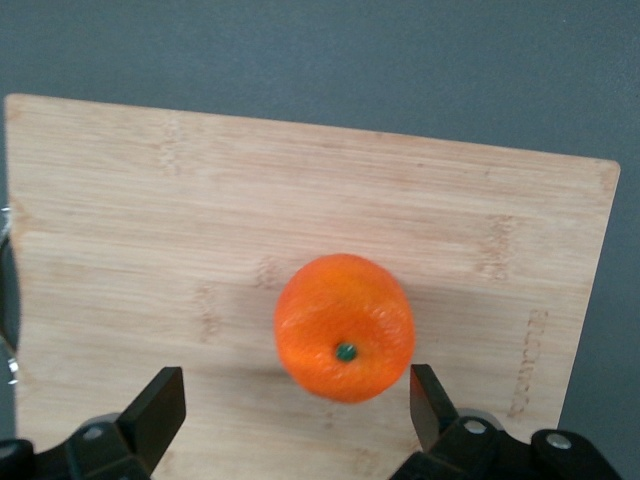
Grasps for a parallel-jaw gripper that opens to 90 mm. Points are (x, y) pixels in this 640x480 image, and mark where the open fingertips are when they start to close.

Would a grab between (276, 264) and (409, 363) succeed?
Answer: Yes

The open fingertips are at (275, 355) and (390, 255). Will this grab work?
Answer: Yes

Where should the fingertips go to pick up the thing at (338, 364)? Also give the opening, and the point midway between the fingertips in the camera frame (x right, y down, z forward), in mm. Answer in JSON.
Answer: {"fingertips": [[256, 318], [429, 317]], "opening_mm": 88, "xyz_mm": [10, 37, 197]}

